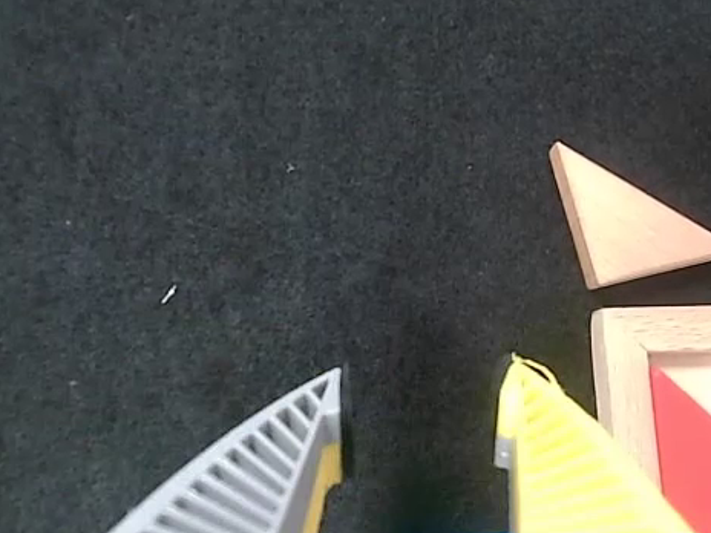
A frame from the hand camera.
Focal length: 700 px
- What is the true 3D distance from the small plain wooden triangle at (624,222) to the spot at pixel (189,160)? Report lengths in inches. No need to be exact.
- about 4 in
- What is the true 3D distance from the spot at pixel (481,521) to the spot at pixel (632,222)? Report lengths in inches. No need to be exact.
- about 3 in
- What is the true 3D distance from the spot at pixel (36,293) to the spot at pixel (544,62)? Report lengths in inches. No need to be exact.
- about 5 in
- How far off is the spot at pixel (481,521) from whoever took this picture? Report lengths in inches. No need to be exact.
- about 6 in
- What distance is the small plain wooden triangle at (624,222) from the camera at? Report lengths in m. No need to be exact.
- about 0.15 m
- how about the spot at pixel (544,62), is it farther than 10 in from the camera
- no
